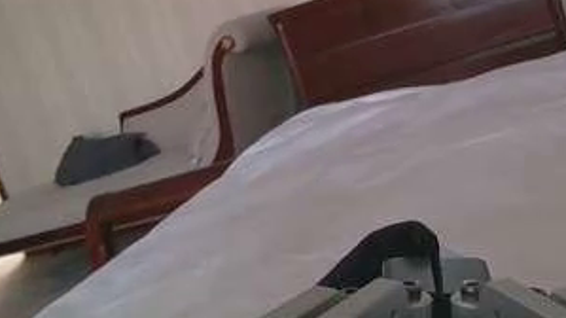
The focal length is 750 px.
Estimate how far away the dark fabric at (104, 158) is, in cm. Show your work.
Actual span ≈ 44.1 cm
Opposite edges: (62, 161), (154, 155)
Apparent span = √((154 − 62)² + (161 − 155)²) = 92 px
Depth = focal length × actual span / apparent span = 750 × 44.1 / 92 = 359.5 cm
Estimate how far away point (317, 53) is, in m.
3.04
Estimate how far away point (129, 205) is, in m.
1.69
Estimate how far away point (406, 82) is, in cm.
297.8
